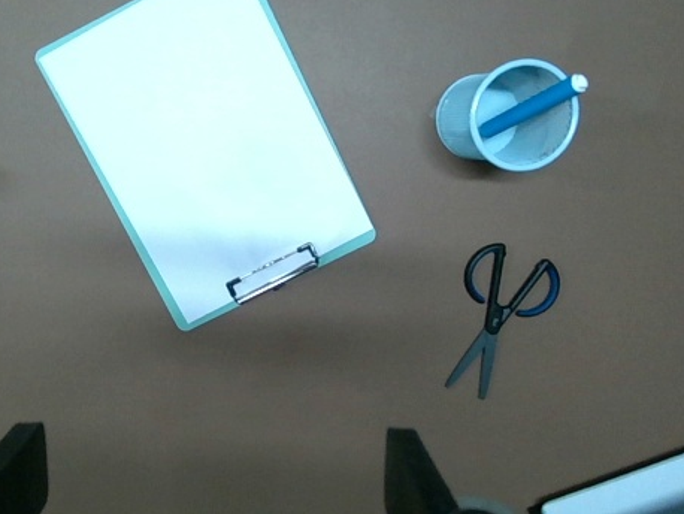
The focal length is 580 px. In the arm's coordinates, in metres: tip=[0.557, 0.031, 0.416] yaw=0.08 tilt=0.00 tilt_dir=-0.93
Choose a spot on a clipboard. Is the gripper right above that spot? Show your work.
Clipboard: pixel (202, 138)
Spot straight below the gripper: (243, 242)
Error right in the picture ≈ -0.039 m
Error up in the picture ≈ 0.102 m
Picture right, in the arm's axes = (cos(yaw), sin(yaw)) = (cos(0.08), sin(0.08)) = (0.997, 0.080)
Picture up, in the arm's axes = (-sin(yaw), cos(yaw)) = (-0.080, 0.997)
Move = error right × picture right + error up × picture up = -0.039 × (0.997, 0.080) + 0.102 × (-0.080, 0.997) = (-0.047, 0.099) m
New position = tip + move = (0.557, 0.031) + (-0.047, 0.099) = (0.510, 0.130) m
Distance to move = √((-0.047)² + 0.099²) = 0.110 m
Lined up (within 0.02 m)? 0.110 ≥ 0.02, so no
